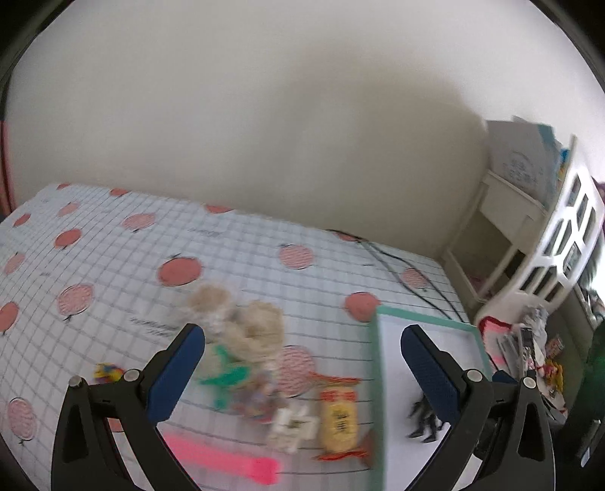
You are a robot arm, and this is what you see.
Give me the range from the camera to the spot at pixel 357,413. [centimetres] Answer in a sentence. The camera is separated from the spot at pixel 357,413 by 21.8 cm.
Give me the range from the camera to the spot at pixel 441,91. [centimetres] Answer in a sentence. The z-distance from the camera to the spot at pixel 441,91 is 35.8 cm.
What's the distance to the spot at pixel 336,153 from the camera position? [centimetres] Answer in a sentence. Measured from the camera, the spot at pixel 336,153 is 48.2 cm away.
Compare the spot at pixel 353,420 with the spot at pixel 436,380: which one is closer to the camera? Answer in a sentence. Looking at the spot at pixel 353,420 and the spot at pixel 436,380, what sits nearer the lens is the spot at pixel 436,380.
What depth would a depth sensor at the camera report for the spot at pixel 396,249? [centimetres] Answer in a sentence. The estimated depth of the spot at pixel 396,249 from the camera is 52.4 cm.
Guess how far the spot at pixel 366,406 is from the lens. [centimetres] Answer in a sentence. Judging by eye, the spot at pixel 366,406 is 22.7 cm from the camera.
